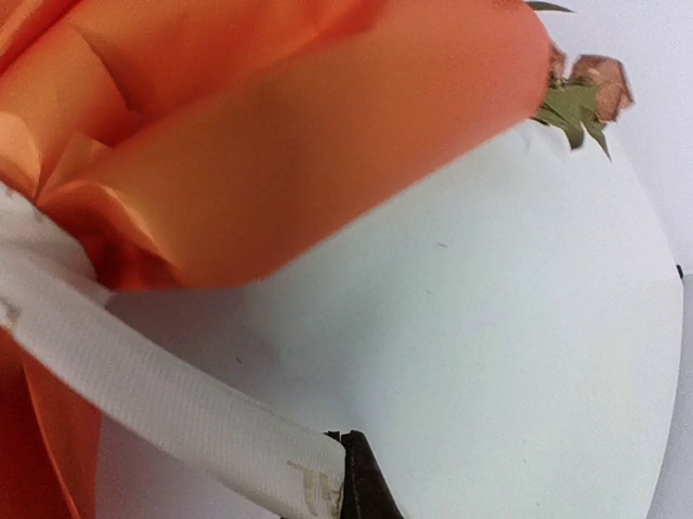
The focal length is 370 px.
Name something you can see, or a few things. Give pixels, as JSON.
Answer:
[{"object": "paper", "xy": [271, 142]}]

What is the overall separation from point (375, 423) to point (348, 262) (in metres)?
0.063

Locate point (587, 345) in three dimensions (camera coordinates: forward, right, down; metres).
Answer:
(0.221, 0.177, 0.061)

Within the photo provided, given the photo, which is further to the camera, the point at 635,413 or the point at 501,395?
the point at 635,413

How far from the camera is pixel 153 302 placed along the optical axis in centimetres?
10.7

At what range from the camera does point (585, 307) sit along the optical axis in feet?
0.743

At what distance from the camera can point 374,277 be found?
0.477 feet

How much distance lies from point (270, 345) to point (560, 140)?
0.903 feet

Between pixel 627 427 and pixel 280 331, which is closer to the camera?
pixel 280 331

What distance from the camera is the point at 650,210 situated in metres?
0.376

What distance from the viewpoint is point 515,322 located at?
7.19 inches

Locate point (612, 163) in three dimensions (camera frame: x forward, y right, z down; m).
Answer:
(0.319, 0.295, -0.104)

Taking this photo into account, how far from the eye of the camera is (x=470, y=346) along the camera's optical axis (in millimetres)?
164

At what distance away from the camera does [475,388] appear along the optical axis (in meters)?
0.161

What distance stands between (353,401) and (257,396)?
3.7 centimetres

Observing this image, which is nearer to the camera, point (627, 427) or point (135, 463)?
point (135, 463)

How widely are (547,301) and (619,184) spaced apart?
238 millimetres

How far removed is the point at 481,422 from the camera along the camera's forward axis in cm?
16.0
